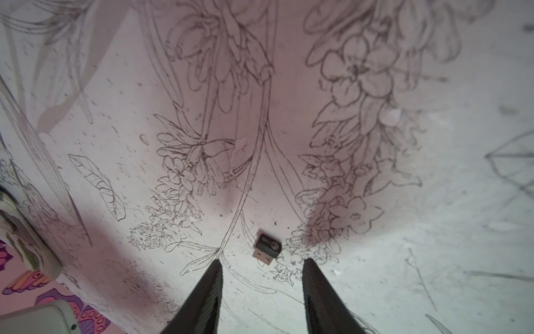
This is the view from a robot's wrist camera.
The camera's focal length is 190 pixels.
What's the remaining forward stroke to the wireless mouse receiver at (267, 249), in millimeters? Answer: 19
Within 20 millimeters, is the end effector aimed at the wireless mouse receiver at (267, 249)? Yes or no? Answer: Yes.
